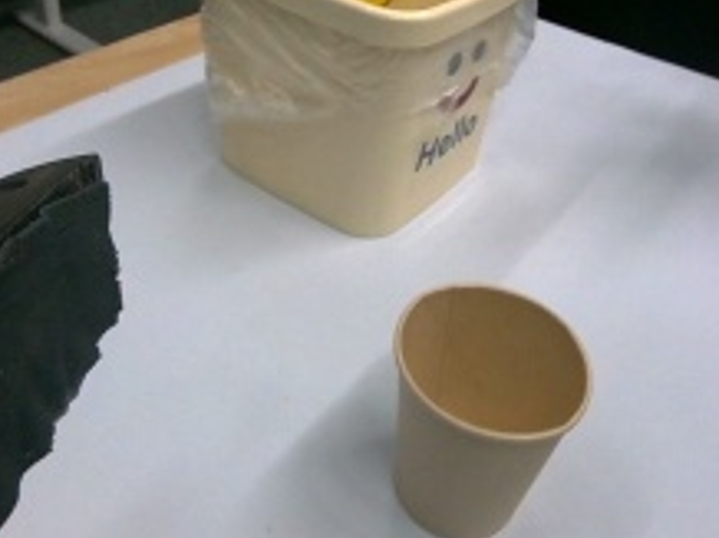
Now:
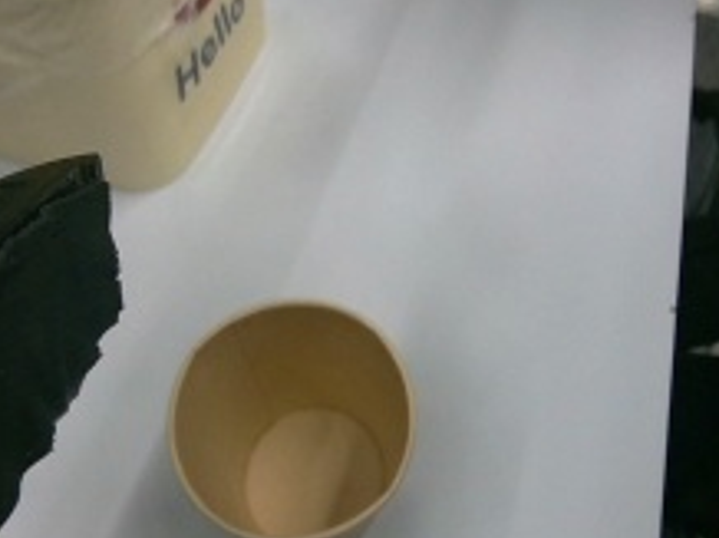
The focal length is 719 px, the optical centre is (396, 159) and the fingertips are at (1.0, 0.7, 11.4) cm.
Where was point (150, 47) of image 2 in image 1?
[419, 113]
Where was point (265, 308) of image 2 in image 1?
[479, 286]
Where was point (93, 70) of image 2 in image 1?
[379, 113]
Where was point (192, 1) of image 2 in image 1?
[454, 98]
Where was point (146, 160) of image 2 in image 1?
[375, 209]
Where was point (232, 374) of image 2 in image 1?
[434, 340]
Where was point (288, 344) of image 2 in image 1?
[480, 336]
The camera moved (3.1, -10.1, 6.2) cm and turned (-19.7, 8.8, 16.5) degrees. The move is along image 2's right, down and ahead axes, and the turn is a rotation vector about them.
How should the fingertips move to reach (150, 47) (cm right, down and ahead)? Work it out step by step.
Same point in image 1: (419, 113)
Lens distortion: small
Without the rotation = (419, 113) rotated by (19.7, -8.8, -16.5) degrees = (252, -138)
Disparity in y = -138 − 47 = -185 px
Pixels from centre = -138 − 159 = -297 px
Depth = (focal length × move down − pixels from centre × move ahead) ÷ disparity = (719 × (-10.1) − (-297) × 6.2) ÷ (-185) = (-7261.9 − (-1841.4)) ÷ (-185) = -5420.5 ÷ (-185) = 29.3 cm
Right of the camera = (x − centre x) × depth ÷ focal length = (150 − 396) × 29.3 ÷ 719 = -10.0 cm
Down from the camera = (y − centre y) × depth ÷ focal length = (47 − 159) × 29.3 ÷ 719 = -4.6 cm
From the fingertips = (right, down, depth) − fingertips = (-10.0, -4.6, 29.3) − (1.0, 0.7, 11.4) = (-11.0, -5.3, 17.9) cm
If I closed now, would that point be between the fingertips? no
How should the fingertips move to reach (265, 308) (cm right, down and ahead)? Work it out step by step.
Same point in image 1: (479, 286)
Lens distortion: small
Without the rotation = (479, 286) rotated by (19.7, -8.8, -16.5) degrees = (365, 26)
Disparity in y = 26 − 308 = -282 px
Pixels from centre = 26 − 159 = -133 px
Depth = (focal length × move down − pixels from centre × move ahead) ÷ disparity = (719 × (-10.1) − (-133) × 6.2) ÷ (-282) = (-7261.9 − (-824.6)) ÷ (-282) = -6437.3 ÷ (-282) = 22.8 cm
Right of the camera = (x − centre x) × depth ÷ focal length = (265 − 396) × 22.8 ÷ 719 = -4.2 cm
Down from the camera = (y − centre y) × depth ÷ focal length = (308 − 159) × 22.8 ÷ 719 = 4.7 cm
From the fingertips = (right, down, depth) − fingertips = (-4.2, 4.7, 22.8) − (1.0, 0.7, 11.4) = (-5.2, 4.0, 11.4) cm
If I closed now, would that point be between the fingertips? no
